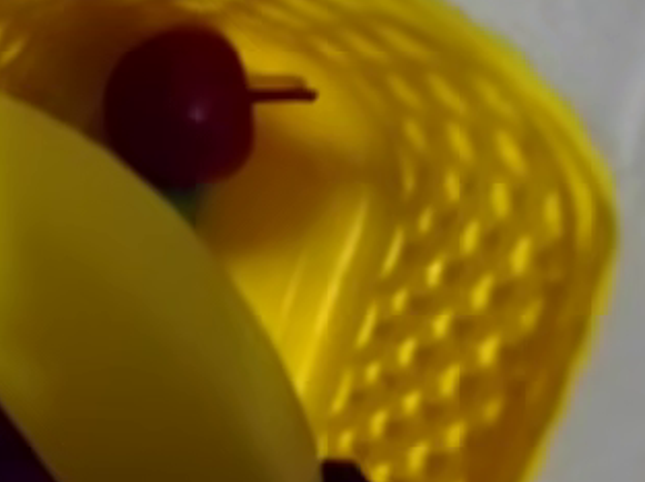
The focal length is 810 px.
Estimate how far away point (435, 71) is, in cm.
19.5
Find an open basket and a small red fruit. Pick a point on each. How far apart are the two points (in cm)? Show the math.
Open basket: at (528, 229), depth ~ 21.5 cm
Small red fruit: at (174, 104), depth ~ 21.1 cm
Gap across the image ~ 10.4 cm
Depth gap = 21.5 - 21.1 = 0.4 cm
Total distance = sqrt(gap across the image**2 + depth gap**2) = sqrt(10.4**2 + 0.4**2) = 10.4 cm
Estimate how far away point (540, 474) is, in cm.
33.4
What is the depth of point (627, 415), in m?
0.34
